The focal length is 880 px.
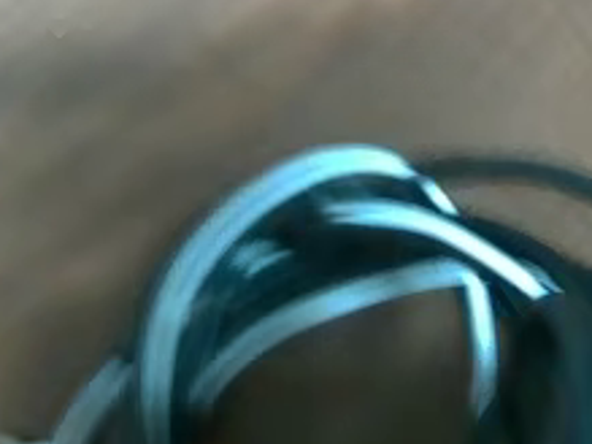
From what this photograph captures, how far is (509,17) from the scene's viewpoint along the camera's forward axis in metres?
0.20

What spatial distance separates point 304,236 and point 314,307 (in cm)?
1.4

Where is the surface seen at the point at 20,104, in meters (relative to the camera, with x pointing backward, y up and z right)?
(-0.218, 0.028, -0.065)

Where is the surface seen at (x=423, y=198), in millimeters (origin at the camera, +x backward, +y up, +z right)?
(-171, 4, 25)

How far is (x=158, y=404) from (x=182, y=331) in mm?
14

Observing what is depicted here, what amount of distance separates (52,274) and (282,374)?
0.188 feet

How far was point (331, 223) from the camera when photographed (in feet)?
0.56

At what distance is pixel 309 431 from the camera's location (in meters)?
0.17

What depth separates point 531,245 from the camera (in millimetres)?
175

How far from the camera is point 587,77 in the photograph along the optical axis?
188 millimetres

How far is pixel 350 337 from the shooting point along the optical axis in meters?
0.18

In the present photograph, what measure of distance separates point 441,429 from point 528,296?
33 millimetres

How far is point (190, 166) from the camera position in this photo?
0.20m

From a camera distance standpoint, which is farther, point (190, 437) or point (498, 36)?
point (498, 36)

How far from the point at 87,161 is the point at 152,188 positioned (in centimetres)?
1.8

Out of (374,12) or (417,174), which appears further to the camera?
(374,12)

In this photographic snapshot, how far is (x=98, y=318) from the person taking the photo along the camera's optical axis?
192 mm

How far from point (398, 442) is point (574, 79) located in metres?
0.09

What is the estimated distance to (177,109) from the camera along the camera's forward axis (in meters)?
0.21

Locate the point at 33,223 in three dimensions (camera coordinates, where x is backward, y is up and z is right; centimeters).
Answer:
(-20.4, 0.0, -5.8)
